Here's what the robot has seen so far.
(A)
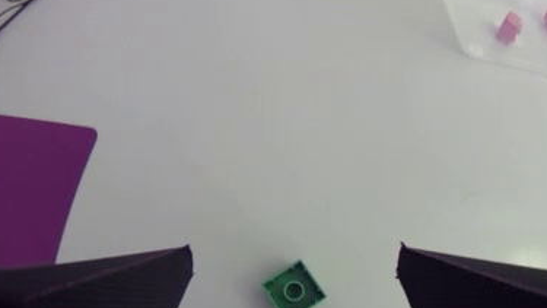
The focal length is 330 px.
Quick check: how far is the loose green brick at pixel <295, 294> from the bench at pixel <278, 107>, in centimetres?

Roughly 15.8 centimetres in a straight line.

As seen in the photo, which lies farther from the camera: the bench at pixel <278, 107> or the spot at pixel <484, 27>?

The spot at pixel <484, 27>.

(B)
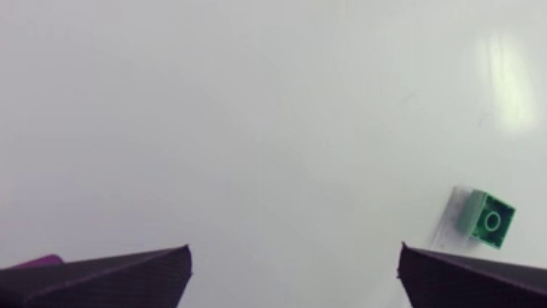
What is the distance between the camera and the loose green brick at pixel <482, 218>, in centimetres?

Close to 19.3 centimetres.

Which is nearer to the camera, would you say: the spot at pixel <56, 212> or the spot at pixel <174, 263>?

I'd say the spot at pixel <174, 263>.

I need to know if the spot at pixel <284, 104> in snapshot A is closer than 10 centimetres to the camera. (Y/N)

N

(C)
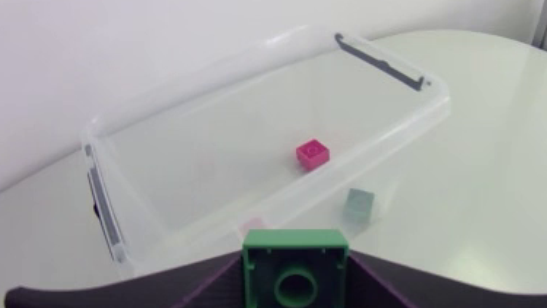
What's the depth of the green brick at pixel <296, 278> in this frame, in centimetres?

Around 9.8 centimetres.

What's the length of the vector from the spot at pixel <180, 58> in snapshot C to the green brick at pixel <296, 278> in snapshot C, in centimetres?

About 51.2 centimetres.

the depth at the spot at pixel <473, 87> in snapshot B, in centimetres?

Roughly 20.7 centimetres from the viewpoint.

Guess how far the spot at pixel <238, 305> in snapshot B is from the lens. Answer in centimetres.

Approximately 21.3 centimetres.

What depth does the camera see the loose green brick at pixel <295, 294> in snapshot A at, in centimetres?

The camera is 21.7 centimetres from the loose green brick at pixel <295, 294> in snapshot A.

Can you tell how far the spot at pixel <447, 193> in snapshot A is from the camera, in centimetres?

Somewhere near 24.7 centimetres.

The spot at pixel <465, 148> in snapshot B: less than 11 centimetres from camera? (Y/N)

N

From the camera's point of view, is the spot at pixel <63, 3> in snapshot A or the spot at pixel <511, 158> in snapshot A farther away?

The farther one is the spot at pixel <63, 3> in snapshot A.

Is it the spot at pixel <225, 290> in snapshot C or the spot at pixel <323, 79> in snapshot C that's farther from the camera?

That's the spot at pixel <323, 79> in snapshot C.

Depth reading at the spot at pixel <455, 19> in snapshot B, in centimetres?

Around 20.8 centimetres.

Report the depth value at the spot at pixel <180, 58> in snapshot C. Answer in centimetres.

About 53.6 centimetres from the camera.

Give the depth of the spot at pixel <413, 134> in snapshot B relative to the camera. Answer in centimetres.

Roughly 20.9 centimetres from the viewpoint.

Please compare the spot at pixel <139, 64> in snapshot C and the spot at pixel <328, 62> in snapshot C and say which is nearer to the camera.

The spot at pixel <328, 62> in snapshot C is nearer.

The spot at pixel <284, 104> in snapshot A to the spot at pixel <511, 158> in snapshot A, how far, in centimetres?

About 22.4 centimetres, straight-line.

